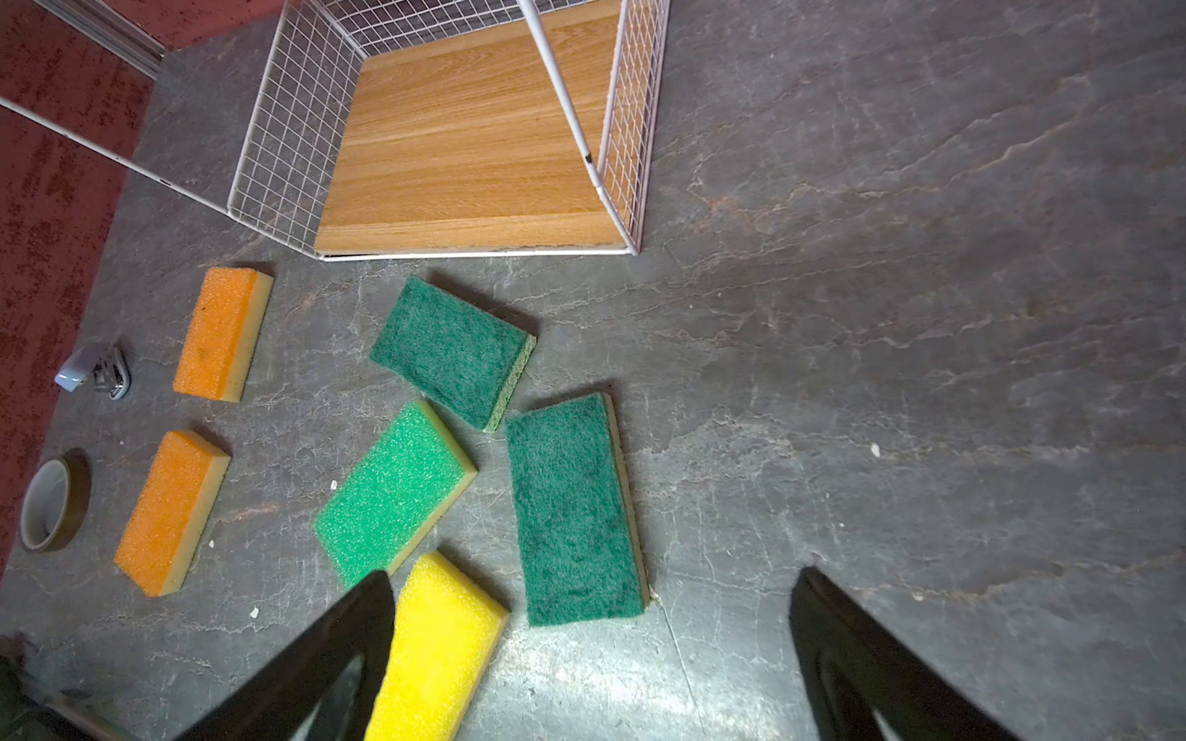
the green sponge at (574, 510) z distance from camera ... 24.2 centimetres
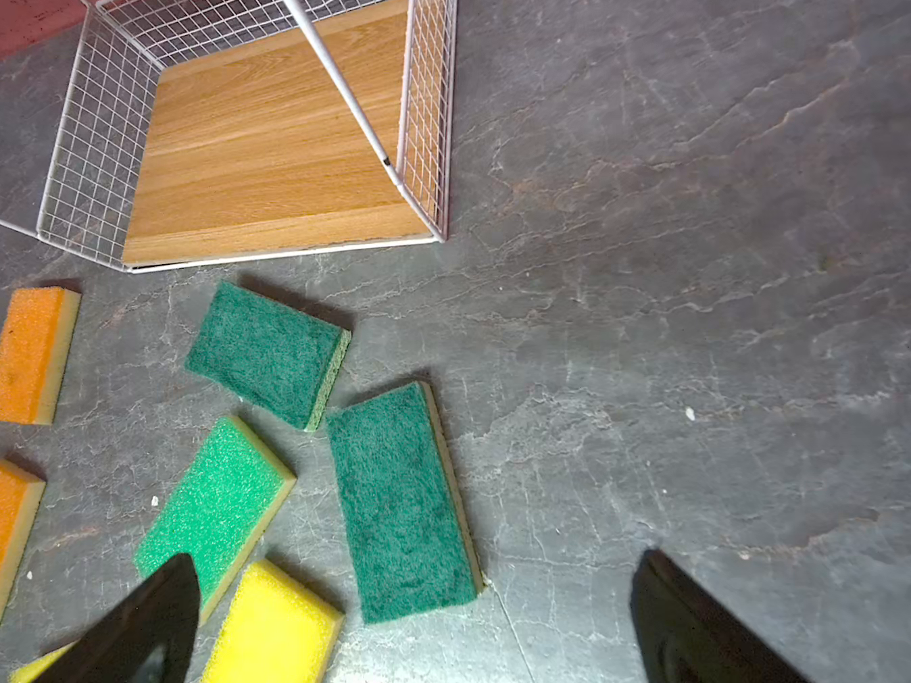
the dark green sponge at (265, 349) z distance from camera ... 32.1 centimetres
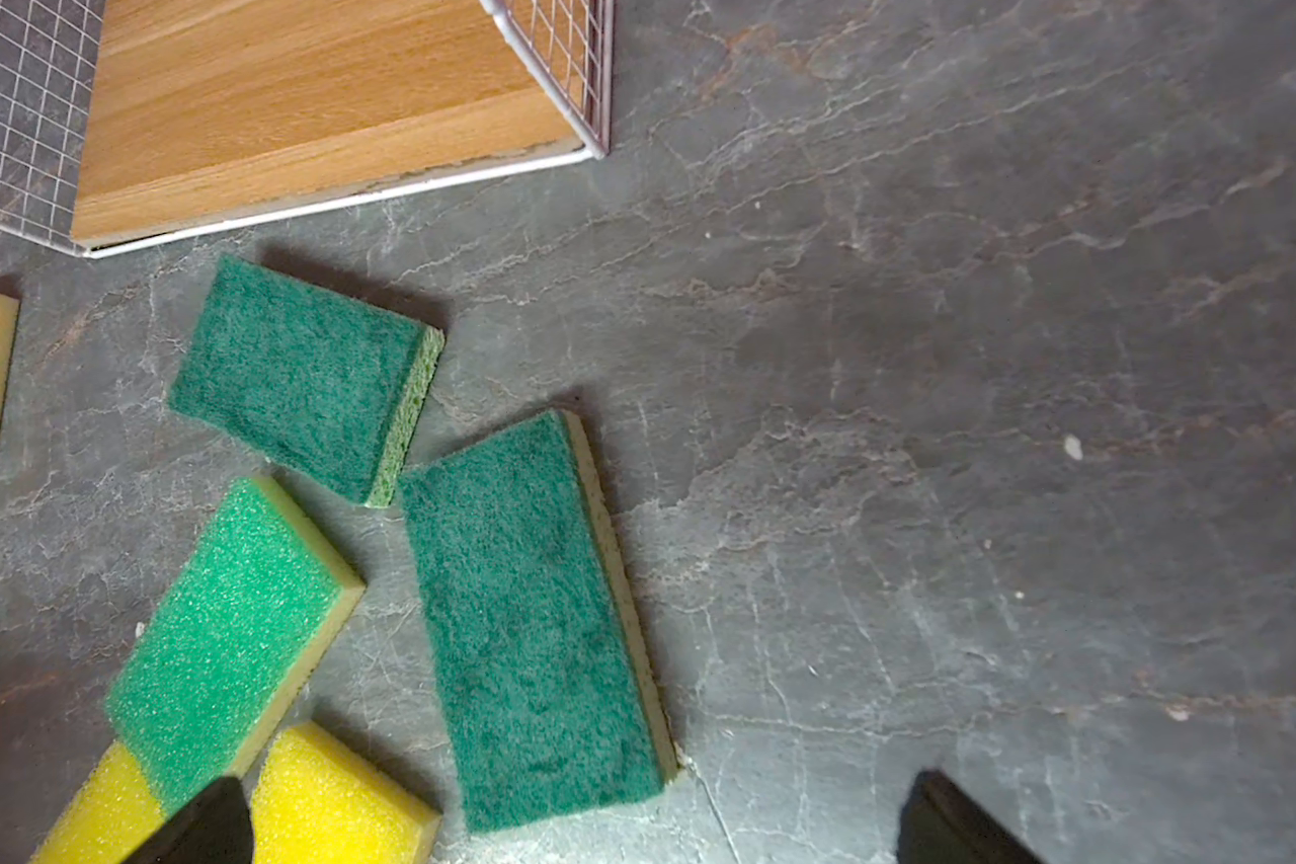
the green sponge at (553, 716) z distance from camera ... 21.3 centimetres
